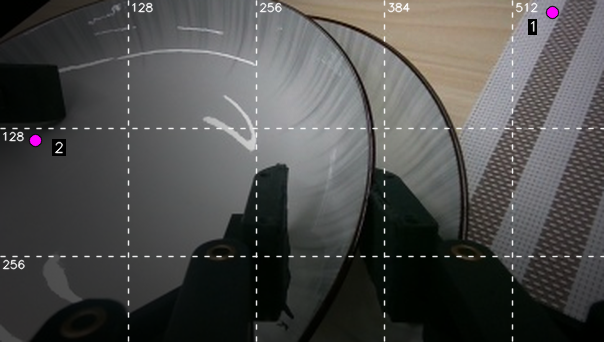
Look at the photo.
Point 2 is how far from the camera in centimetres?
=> 16.5 cm.
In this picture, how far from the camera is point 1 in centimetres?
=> I'd estimate 16.8 cm.
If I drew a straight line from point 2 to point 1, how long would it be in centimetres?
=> Estimated: 25.0 cm.
